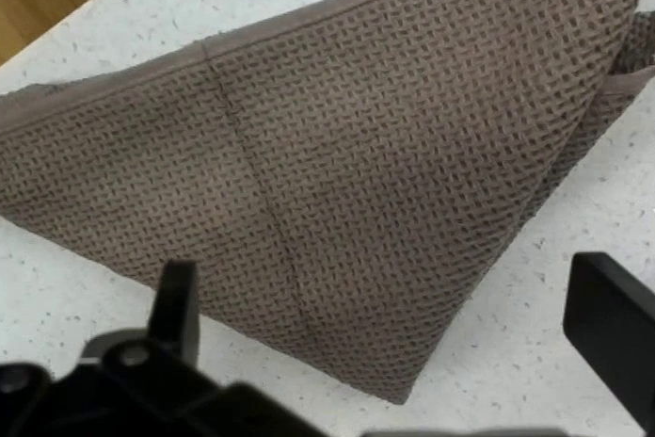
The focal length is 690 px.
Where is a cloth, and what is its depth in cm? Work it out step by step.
Location: (304, 156)
Opposite edges: (288, 12), (422, 368)
Apparent size = √((422 − 288)² + (368 − 12)²) = 380 px
Actual size ≈ 15.6 cm
Depth = focal length × actual size ÷ apparent size = 690 × 15.6 ÷ 380 = 28.3 cm
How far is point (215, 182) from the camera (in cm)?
28.8
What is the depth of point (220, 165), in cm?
28.7
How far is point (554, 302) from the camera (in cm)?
31.1
